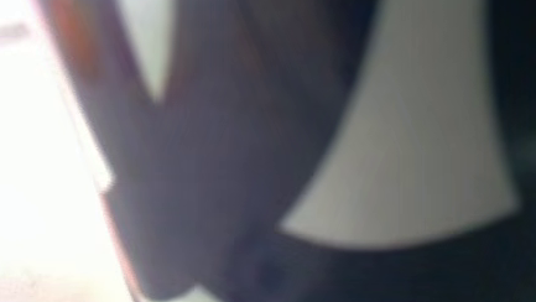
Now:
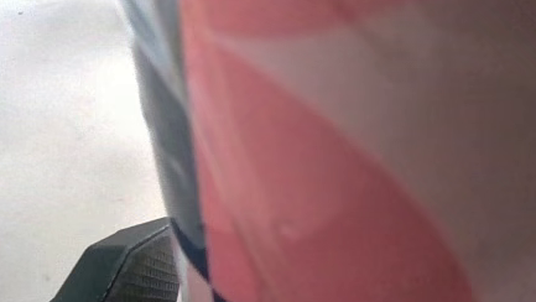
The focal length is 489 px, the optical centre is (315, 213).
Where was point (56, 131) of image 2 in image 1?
[20, 270]
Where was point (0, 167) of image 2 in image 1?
out of view
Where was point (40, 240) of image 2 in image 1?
out of view
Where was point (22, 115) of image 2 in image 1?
out of view
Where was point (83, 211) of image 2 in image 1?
out of view
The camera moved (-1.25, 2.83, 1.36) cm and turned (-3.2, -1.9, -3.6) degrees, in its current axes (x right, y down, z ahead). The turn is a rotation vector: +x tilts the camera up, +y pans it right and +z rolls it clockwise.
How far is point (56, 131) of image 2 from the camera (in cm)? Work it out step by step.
In image 1: (20, 270)
Lens distortion: small
Corrected for the turn = (20, 270) rotated by (3.2, 1.9, 3.6) degrees = (41, 224)
Parallax in y = 224 − 131 = 93 px
Pixels from centre = 224 − 213 = 11 px
Depth = (focal length × move down − pixels from centre × move ahead) ÷ parallax = (489 × 2.83 − 11 × 1.36) ÷ 93 = (1383.87 − 14.96) ÷ 93 = 1368.91 ÷ 93 = 14.7 cm
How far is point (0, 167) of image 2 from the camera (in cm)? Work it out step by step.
In image 1: out of view, so can't triangulate
Depth by eye ≈ 13.1 cm
